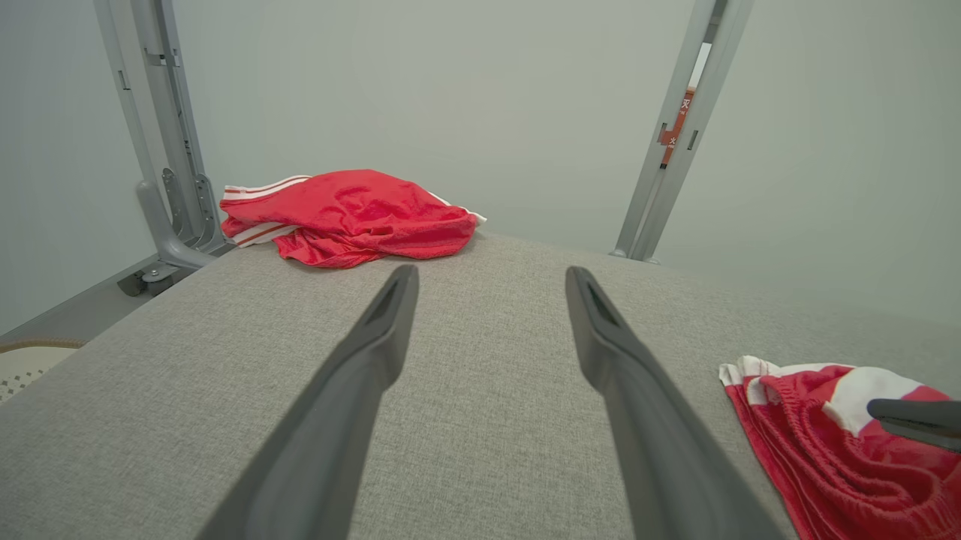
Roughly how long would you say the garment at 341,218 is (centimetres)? about 26.1 centimeters
